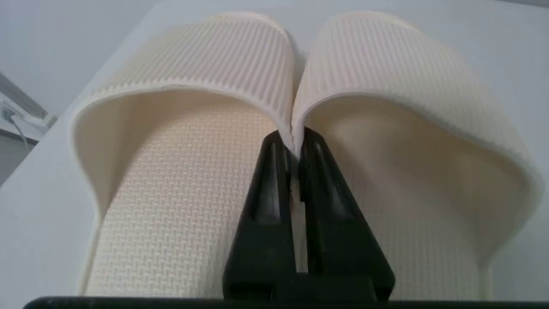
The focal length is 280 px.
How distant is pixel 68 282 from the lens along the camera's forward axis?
0.402ft

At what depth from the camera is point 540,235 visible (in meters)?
0.13

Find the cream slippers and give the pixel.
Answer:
(190, 112)

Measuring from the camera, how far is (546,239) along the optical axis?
0.427ft

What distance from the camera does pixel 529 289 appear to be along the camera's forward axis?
0.12 meters
